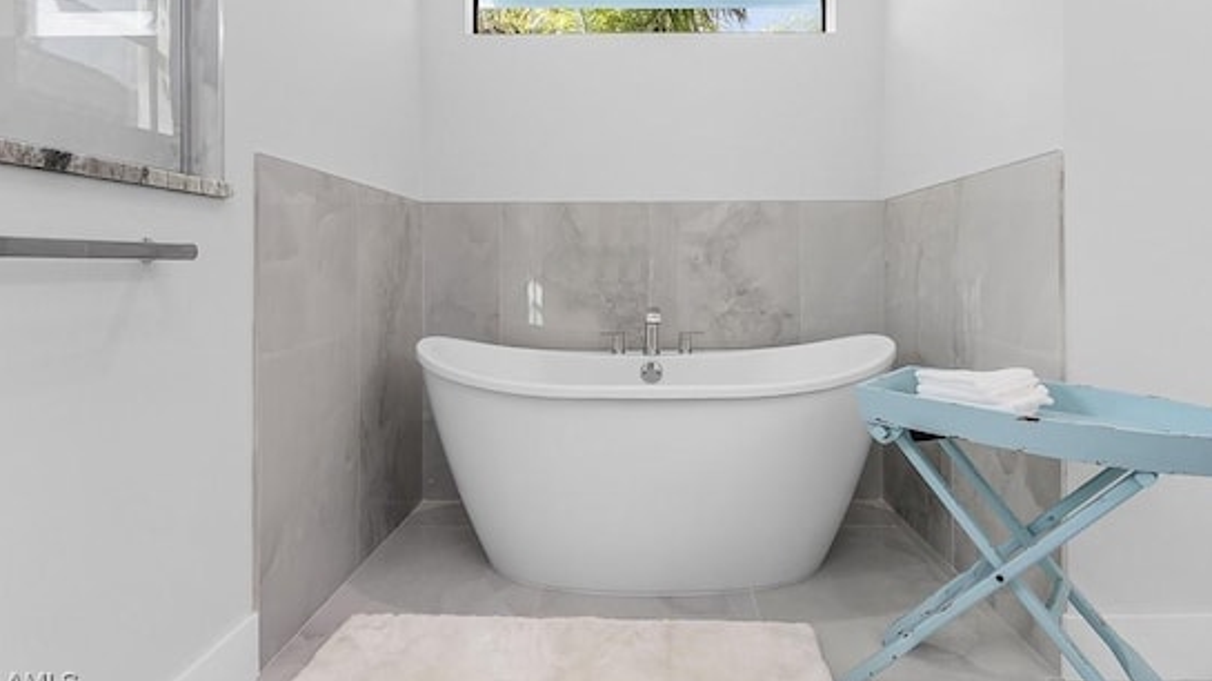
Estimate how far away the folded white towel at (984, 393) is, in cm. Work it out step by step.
Edge pixels: (915, 374), (1052, 398)
Real size ≈ 27.0 cm
Size in pixels = √((1052 − 915)² + (398 − 374)²) = 139 px
Focal length ≈ 840 px
Distance = focal length × real size / size in pixels = 840 × 27.0 / 139 = 163.2 cm
